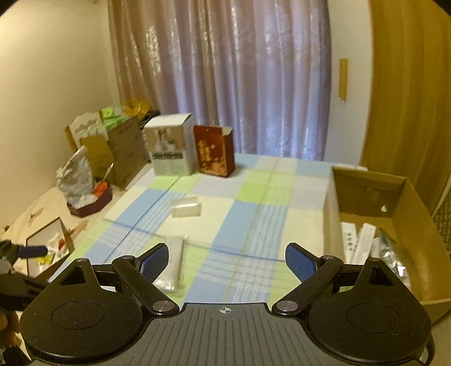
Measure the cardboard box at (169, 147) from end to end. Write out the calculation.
Real size ≈ 20.3 cm
Edges: (168, 114), (171, 175)
Size in pixels = √((171 - 168)² + (175 - 114)²) = 61 px
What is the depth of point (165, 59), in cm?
138.9
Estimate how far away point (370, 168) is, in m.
0.65
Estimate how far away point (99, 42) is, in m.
1.31
